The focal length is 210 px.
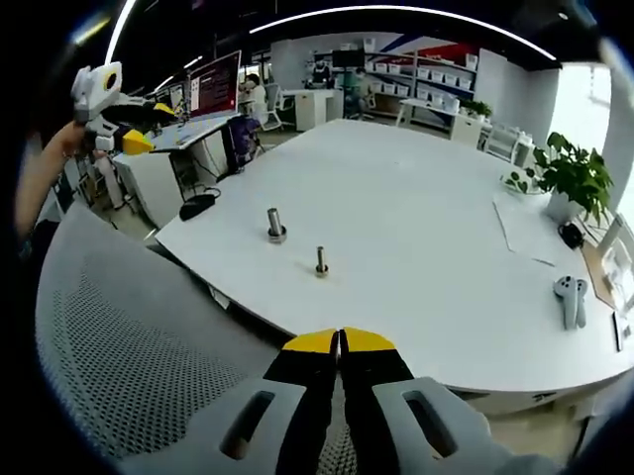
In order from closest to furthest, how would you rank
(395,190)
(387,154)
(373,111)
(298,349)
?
(298,349), (395,190), (387,154), (373,111)

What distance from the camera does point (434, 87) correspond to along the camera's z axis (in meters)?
3.506

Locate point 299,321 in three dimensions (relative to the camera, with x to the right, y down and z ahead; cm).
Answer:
(-4.2, 12.0, 27.9)

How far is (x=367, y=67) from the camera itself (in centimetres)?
398.5

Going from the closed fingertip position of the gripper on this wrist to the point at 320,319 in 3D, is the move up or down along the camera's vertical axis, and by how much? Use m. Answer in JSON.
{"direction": "down", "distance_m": 0.061}

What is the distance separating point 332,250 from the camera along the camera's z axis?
0.376 m

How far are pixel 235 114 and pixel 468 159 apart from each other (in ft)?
3.216

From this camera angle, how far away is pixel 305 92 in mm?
2995

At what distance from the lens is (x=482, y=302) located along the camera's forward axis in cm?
27.7

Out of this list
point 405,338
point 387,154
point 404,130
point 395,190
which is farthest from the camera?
point 404,130

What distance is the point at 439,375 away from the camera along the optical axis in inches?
8.04

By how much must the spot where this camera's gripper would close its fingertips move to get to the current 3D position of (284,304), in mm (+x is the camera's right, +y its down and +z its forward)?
(-78, 46, 171)

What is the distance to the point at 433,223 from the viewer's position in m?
0.428

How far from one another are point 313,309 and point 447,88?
545.7 cm

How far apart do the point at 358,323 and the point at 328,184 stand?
0.381m

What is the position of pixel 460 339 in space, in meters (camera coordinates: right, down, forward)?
(0.194, 0.152, 0.237)

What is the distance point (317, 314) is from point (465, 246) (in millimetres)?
327

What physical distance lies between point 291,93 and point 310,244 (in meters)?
3.841

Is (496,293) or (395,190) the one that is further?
(395,190)

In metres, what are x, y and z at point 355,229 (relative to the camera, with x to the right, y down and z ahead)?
(0.052, -0.016, 0.418)

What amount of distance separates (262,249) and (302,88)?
535.9 cm

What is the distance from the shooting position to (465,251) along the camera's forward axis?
36.2 centimetres

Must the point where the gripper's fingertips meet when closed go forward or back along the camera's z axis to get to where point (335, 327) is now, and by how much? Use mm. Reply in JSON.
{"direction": "forward", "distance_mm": 144}

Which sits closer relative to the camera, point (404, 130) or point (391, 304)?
point (391, 304)

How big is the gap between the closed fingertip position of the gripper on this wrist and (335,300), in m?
0.180

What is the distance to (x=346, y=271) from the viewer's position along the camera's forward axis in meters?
0.341

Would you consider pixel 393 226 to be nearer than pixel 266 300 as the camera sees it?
No
